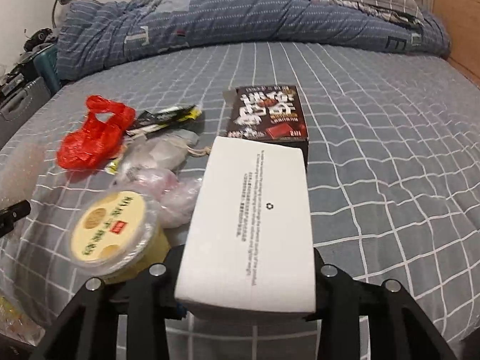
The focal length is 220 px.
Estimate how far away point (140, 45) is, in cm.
73.9
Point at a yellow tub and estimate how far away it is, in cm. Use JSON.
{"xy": [114, 228], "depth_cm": 13.7}
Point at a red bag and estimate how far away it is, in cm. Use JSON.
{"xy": [93, 139], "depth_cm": 28.2}
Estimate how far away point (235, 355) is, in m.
0.13
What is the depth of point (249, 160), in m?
0.11
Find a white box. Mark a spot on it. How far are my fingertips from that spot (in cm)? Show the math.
Where the fingertips would meet: pixel (246, 239), depth ≈ 12.9 cm
White box: pixel (250, 224), depth ≈ 8.5 cm
Ahead = object depth − fingertip depth = 8.5 − 12.9 = -4.4 cm
Right of the fingertips ≈ 0.1 cm
Down from the fingertips ≈ -1.9 cm
Straight-line distance = √(ahead² + right² + down²) = √((-4.4)² + 0.1² + (-1.9)²) = 4.8 cm
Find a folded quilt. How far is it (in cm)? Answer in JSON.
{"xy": [240, 16], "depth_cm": 68.4}
